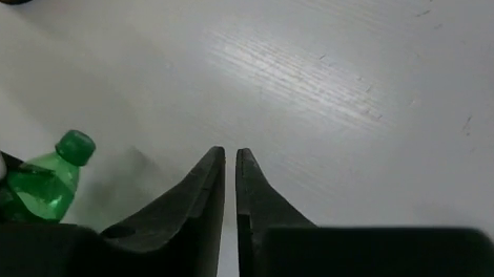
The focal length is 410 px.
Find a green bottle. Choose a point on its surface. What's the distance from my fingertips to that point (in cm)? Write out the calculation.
Where the fingertips would meet: at (229, 157), depth ≈ 14.9 cm
Green bottle: at (39, 190), depth ≈ 34.8 cm
Ahead = object depth - fingertip depth = 34.8 - 14.9 = 19.9 cm
Right of the fingertips ≈ -16.9 cm
Down from the fingertips ≈ 5.4 cm
Total distance = √(ahead² + right² + down²) = √(19.9² + (-16.9)² + 5.4²) = 26.7 cm
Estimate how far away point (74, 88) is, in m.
0.47
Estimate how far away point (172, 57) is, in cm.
40.5
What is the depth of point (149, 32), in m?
0.42
